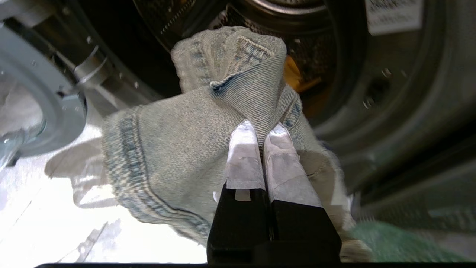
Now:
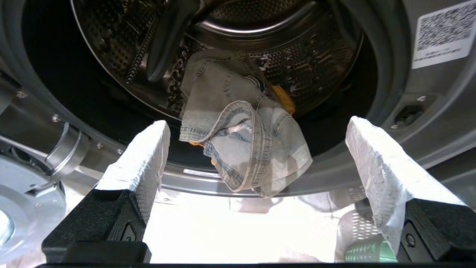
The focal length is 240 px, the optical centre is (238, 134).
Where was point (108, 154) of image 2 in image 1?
[128, 86]
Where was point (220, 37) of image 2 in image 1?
[260, 13]
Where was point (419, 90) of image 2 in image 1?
[381, 61]
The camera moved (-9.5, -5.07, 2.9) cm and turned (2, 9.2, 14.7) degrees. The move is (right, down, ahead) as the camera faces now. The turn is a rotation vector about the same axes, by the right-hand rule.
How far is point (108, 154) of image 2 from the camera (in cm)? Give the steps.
Same point in image 1: (128, 86)
Lens distortion: small
Without the rotation = (128, 86) rotated by (-2, -9.2, -14.7) degrees = (70, 128)
Shift in x = 70 - 108 = -38 px
Pixels from centre = 70 - 238 = -168 px
Depth = (focal length × move right - pixels from centre × move ahead) / shift = (240 × (-9.5) - (-168) × 2.9) / (-38) = (-2280 - (-487.2)) / (-38) = -1792.8 / (-38) = 47.2 cm
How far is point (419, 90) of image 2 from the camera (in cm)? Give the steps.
Same point in image 1: (381, 61)
Lens distortion: small
Without the rotation = (381, 61) rotated by (-2, -9.2, -14.7) degrees = (312, 48)
Shift in x = 312 - 419 = -107 px
Pixels from centre = 312 - 238 = 74 px
Depth = (focal length × move right - pixels from centre × move ahead) / shift = (240 × (-9.5) - 74 × 2.9) / (-107) = (-2280 - 214.6) / (-107) = -2494.6 / (-107) = 23.3 cm
